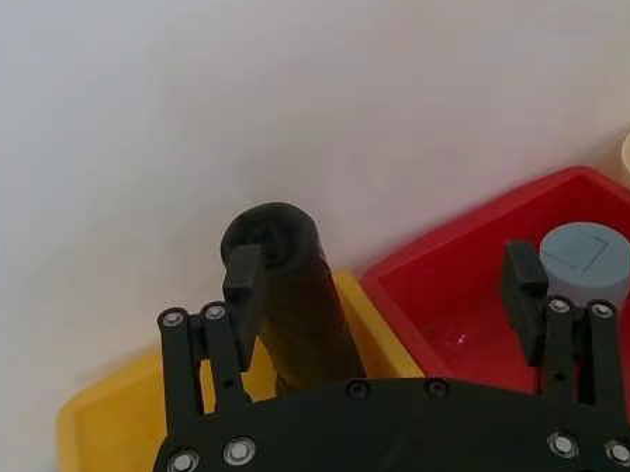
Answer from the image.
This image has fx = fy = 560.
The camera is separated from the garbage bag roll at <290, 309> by 24cm.
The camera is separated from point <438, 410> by 11cm.
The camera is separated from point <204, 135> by 27cm.
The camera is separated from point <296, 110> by 28cm.
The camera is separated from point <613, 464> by 9cm.
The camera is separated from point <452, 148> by 33cm.
